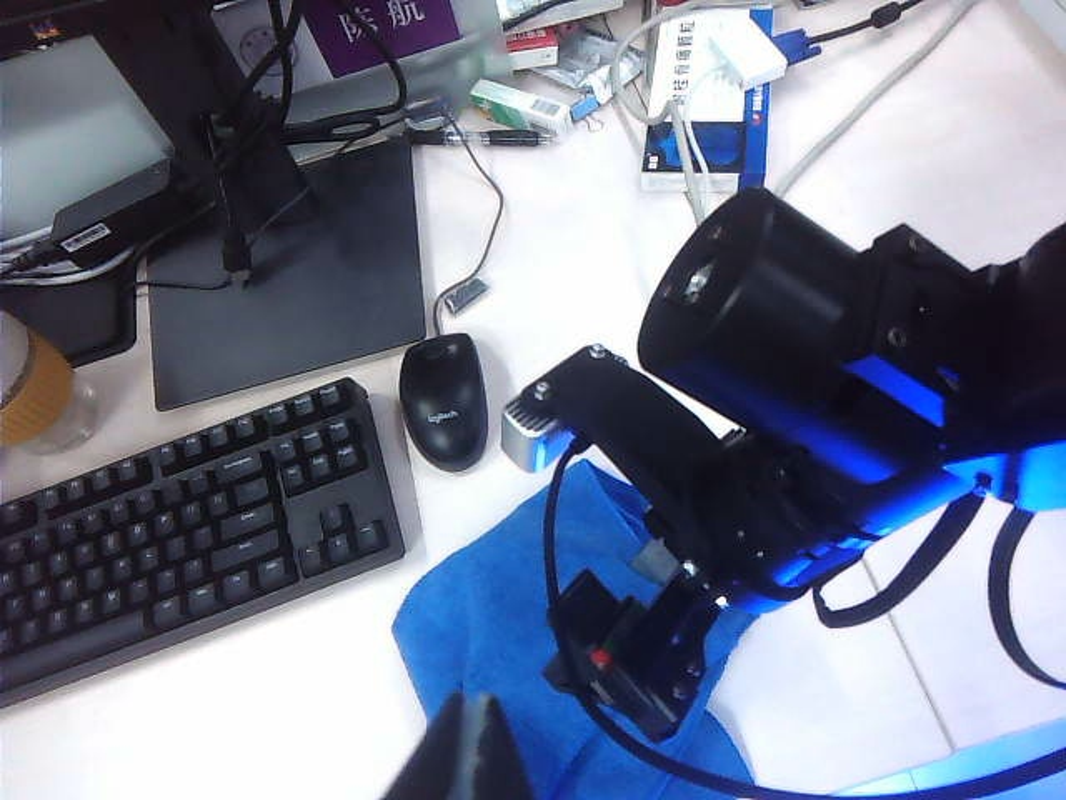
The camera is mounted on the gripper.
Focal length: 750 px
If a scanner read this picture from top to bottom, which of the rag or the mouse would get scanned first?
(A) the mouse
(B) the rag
A

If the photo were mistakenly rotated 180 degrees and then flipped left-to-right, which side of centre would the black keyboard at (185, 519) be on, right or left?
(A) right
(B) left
B

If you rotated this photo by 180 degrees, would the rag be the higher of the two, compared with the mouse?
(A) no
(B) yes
B

